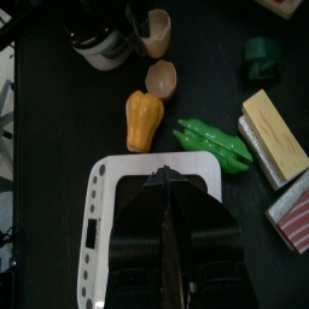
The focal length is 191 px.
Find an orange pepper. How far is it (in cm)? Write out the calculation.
Location: (144, 120)
Opposite edges: (127, 122), (160, 122)
Size in pixels = 160 - 127 = 33 px
Real size ≈ 4.5 cm
Depth = focal length · real size / size in pixels = 191 · 4.5 / 33 = 26.0 cm
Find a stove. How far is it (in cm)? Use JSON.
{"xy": [104, 194], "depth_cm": 26.2}
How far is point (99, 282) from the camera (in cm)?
24.2
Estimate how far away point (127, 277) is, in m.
0.071
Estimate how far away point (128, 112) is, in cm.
25.7
